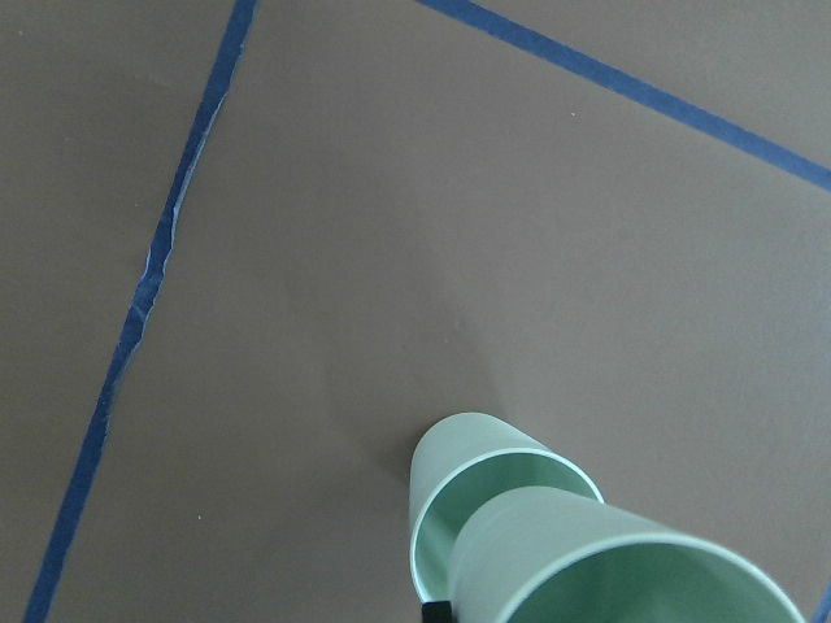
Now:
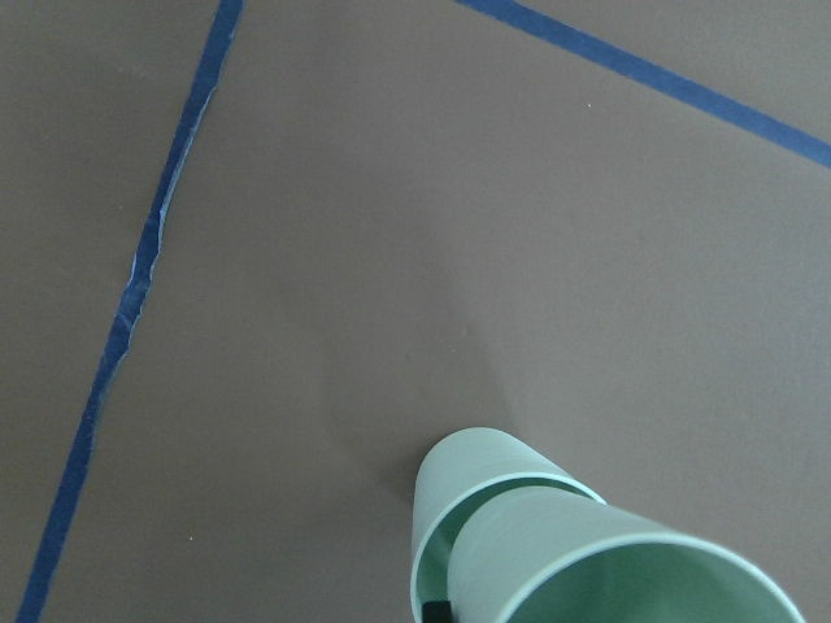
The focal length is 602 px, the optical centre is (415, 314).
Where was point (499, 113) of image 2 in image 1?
[490, 120]
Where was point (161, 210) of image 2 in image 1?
[174, 208]
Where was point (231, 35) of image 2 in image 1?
[242, 45]
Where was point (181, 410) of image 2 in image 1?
[191, 396]
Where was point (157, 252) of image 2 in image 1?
[170, 247]
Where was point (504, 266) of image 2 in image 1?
[494, 263]
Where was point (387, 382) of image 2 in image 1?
[385, 370]
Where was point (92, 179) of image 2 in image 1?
[110, 179]
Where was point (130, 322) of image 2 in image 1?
[144, 313]
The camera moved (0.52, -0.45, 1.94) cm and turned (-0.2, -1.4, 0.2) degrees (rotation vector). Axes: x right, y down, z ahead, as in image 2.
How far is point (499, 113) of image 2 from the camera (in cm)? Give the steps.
Same point in image 1: (490, 120)
Lens distortion: small
Corrected for the turn = (490, 120) rotated by (0.2, 1.4, -0.2) degrees = (504, 117)
Disparity in x = 504 - 499 = 5 px, too small to triangulate
Depth by eye ~ 26.1 cm
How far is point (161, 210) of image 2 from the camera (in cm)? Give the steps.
Same point in image 1: (174, 208)
Lens distortion: small
Corrected for the turn = (174, 208) rotated by (0.2, 1.4, -0.2) degrees = (190, 208)
Disparity in x = 190 - 161 = 29 px
Pixels from centre = 190 - 415 = -225 px
Depth = (focal length * move right - pixels from centre * move ahead) / disparity = (602 * 0.52 - (-225) * 1.94) / 29 = (313.04 - (-436.5)) / 29 = 749.54 / 29 = 25.8 cm
